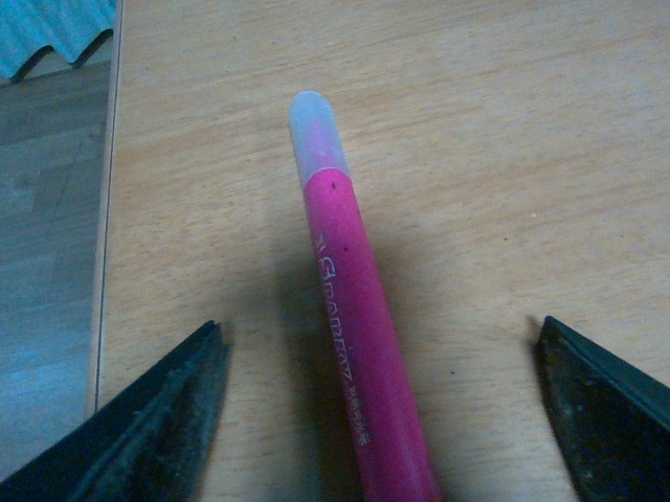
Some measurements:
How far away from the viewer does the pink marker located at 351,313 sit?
It's about 10.1 centimetres away.
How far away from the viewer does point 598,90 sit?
It's about 14.8 centimetres away.
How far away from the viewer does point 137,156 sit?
It's about 15.5 centimetres away.
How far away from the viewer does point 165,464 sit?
It's about 7.6 centimetres away.
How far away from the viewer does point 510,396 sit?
It's about 10.1 centimetres away.
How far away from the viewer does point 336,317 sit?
It's about 10.3 centimetres away.
